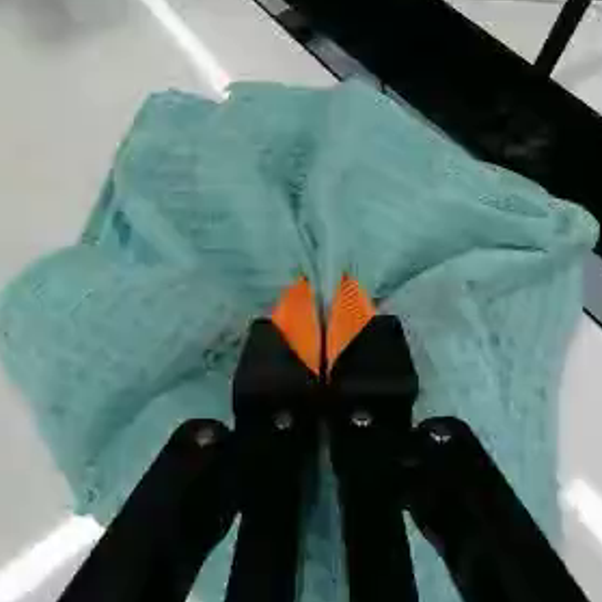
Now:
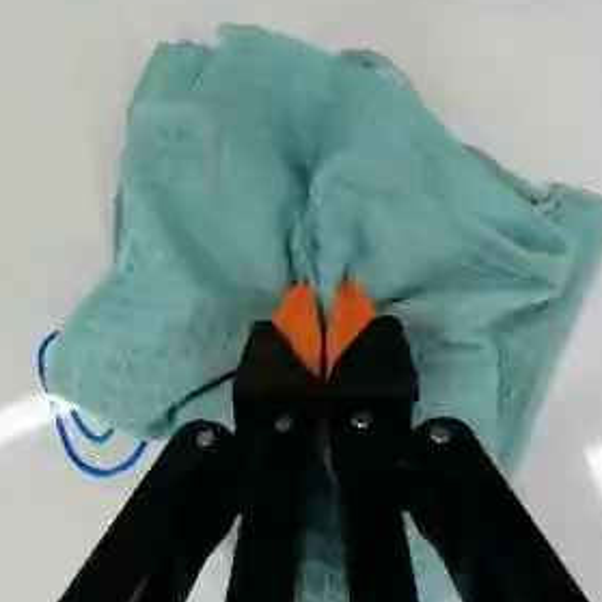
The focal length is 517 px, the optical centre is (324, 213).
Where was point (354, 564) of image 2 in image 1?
on the gripper
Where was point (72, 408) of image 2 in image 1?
out of view
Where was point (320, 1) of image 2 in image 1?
out of view
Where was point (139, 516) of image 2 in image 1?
on the gripper
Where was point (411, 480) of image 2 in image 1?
on the gripper
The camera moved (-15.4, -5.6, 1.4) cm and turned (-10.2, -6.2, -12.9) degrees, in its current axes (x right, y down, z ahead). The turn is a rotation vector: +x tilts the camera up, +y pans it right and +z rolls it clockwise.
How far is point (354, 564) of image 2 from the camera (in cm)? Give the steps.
Same point in image 1: it moves with the camera, so can't triangulate
Estimated depth ≈ 9.6 cm
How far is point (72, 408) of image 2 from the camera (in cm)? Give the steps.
Same point in image 1: out of view, so can't triangulate
Estimated depth ≈ 20.2 cm
